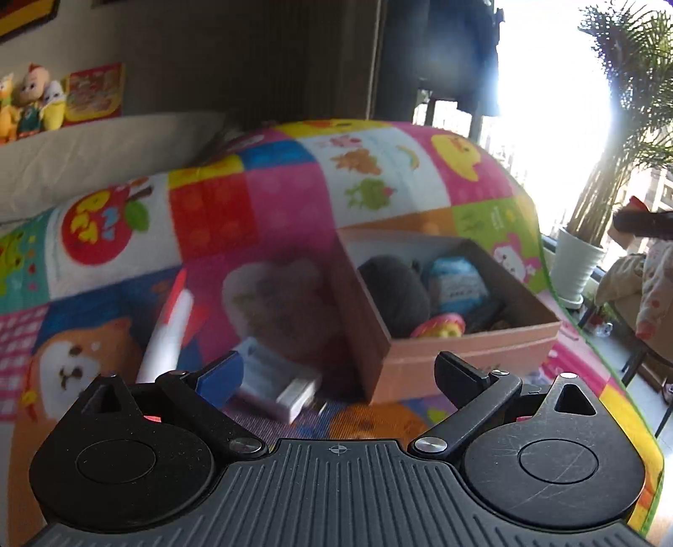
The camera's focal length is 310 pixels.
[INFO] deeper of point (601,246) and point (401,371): point (601,246)
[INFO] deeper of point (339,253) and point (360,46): point (360,46)
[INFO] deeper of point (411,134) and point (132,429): point (411,134)
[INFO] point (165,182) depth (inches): 13.5
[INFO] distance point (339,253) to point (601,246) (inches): 69.7
